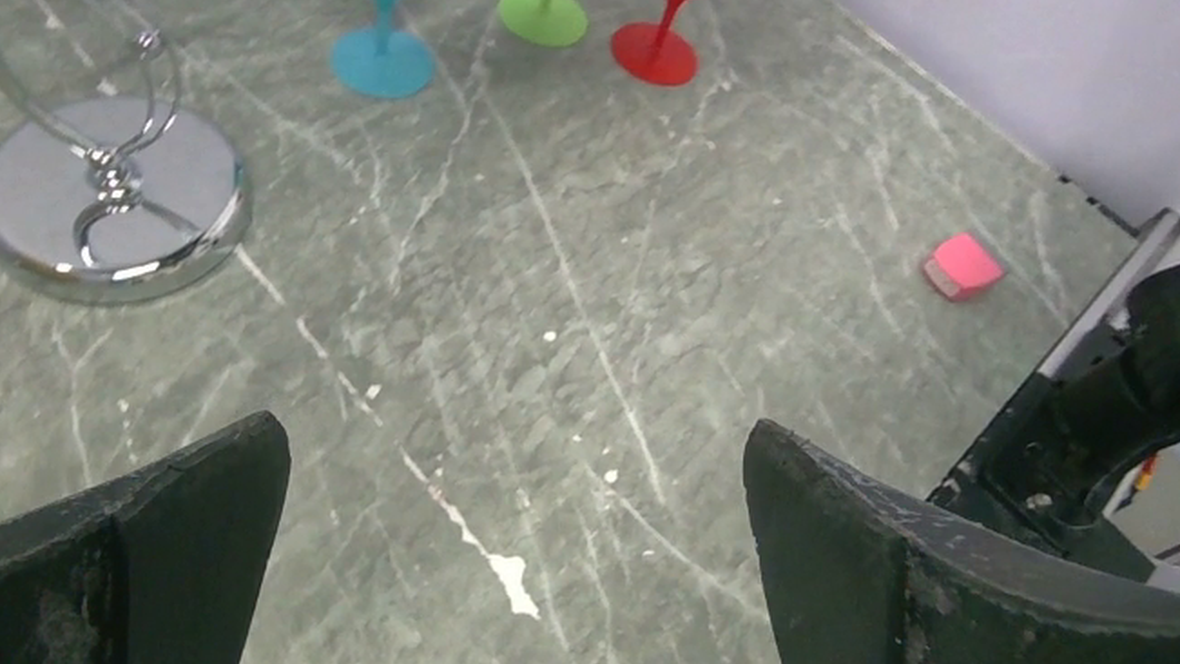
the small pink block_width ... 4 centimetres
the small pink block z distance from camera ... 56 centimetres
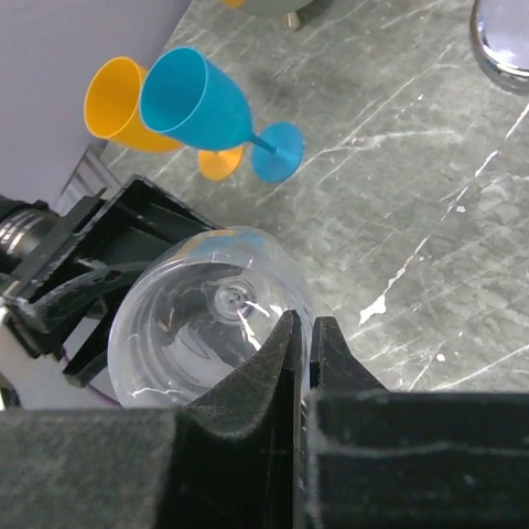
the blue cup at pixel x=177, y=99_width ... 7 centimetres
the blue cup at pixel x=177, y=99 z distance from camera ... 48 centimetres
